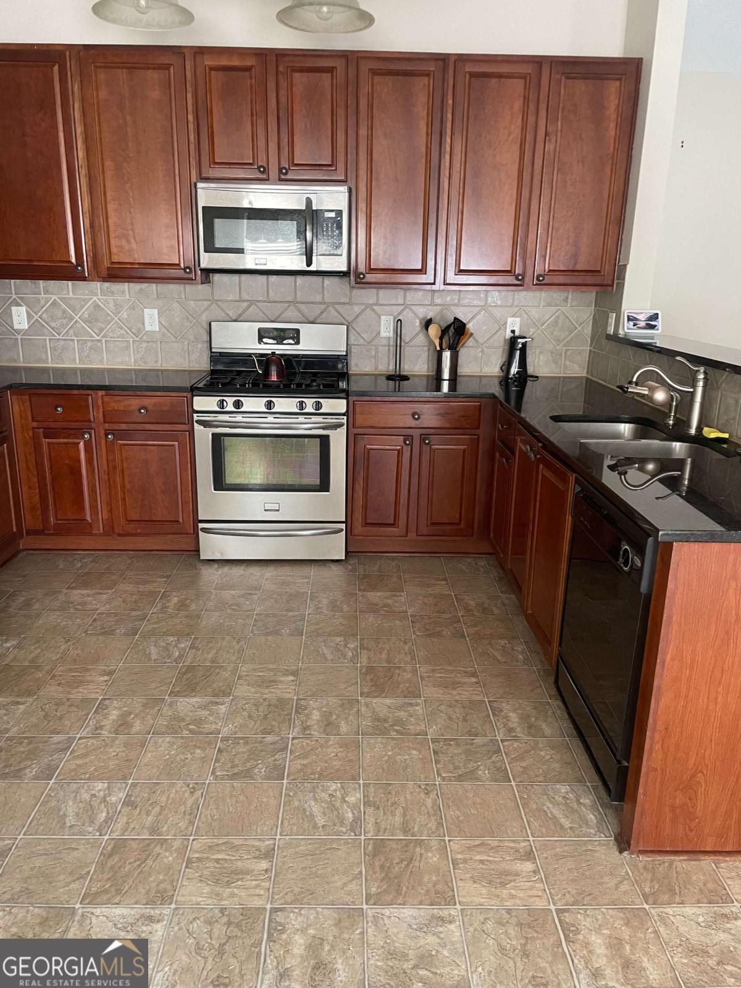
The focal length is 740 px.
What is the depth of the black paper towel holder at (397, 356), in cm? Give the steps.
Opposite edges: (397, 318), (405, 381)
Actual size ≈ 35.0 cm
Size in the image = sqrt((405 - 397)^2 + (381 - 318)^2) = 64 px
Depth = focal length * actual size / size in the image = 740 * 35.0 / 64 = 404.7 cm
